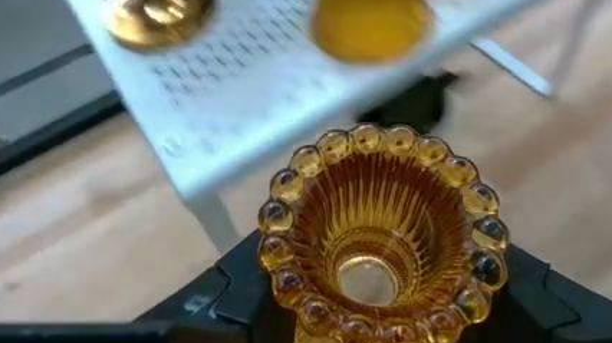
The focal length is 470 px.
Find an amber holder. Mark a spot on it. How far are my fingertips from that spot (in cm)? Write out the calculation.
Where the fingertips would meet: pixel (363, 236), depth ~ 11.0 cm
Amber holder: pixel (381, 250), depth ~ 9.4 cm
Forward = object depth - fingertip depth = 9.4 - 11.0 = -1.6 cm
Right of the fingertips ~ 0.2 cm
Down from the fingertips ~ 0.0 cm
Total distance = sqrt(forward**2 + right**2 + down**2) = sqrt((-1.6)**2 + 0.2**2 + 0.0**2) = 1.6 cm
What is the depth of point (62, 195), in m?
0.411
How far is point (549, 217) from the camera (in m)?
0.365
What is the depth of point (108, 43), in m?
0.283
